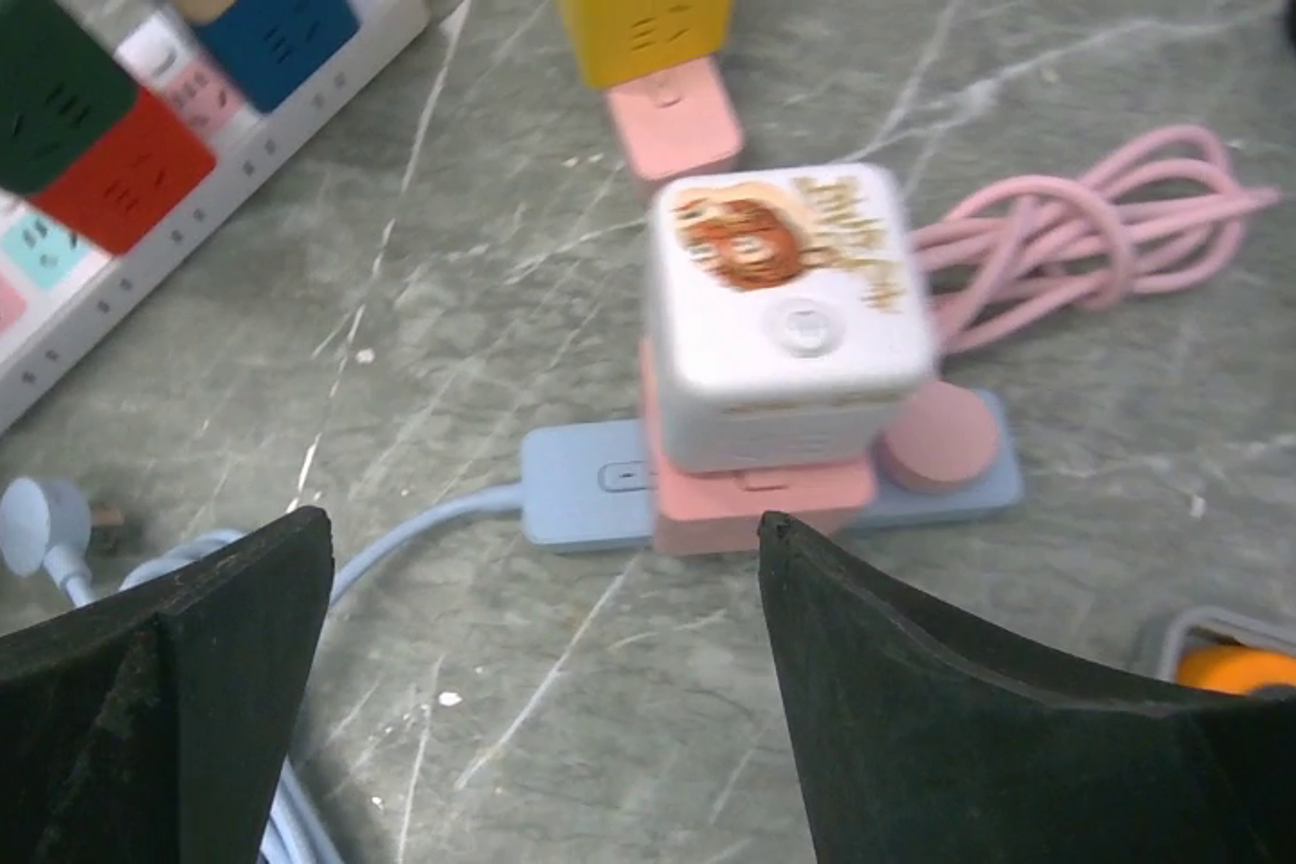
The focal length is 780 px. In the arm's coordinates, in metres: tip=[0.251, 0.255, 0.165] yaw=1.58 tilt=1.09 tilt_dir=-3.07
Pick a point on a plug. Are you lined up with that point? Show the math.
Plug: pixel (639, 36)
Where the gripper would land if lowered straight down: (603, 565)
Offset right in the image ≈ 0.018 m
Offset up in the image ≈ 0.192 m
Image right, in the arm's axes = (cos(yaw), sin(yaw)) = (cos(1.58), sin(1.58)) = (-0.009, 1.000)
Image up, in the arm's axes = (-sin(yaw), cos(yaw)) = (-1.000, -0.009)
Move = offset right × image right + offset up × image up = 0.018 × (-0.009, 1.000) + 0.192 × (-1.000, -0.009) = (-0.192, 0.016) m
Target = tip + move = (0.251, 0.255) + (-0.192, 0.016) = (0.059, 0.271) m
Distance to move = √((-0.192)² + 0.016²) = 0.193 m
Lined up (within 0.02 m)? 0.193 ≥ 0.02, so no
